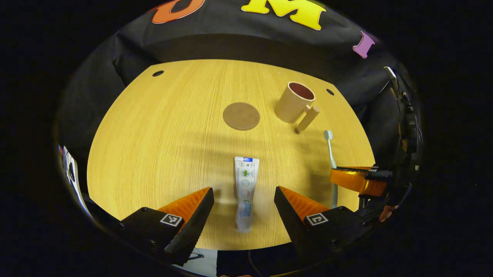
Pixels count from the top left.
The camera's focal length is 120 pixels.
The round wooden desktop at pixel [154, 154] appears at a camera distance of twenty-one centimetres.
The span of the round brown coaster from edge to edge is nine centimetres.
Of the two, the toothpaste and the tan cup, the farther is the tan cup.
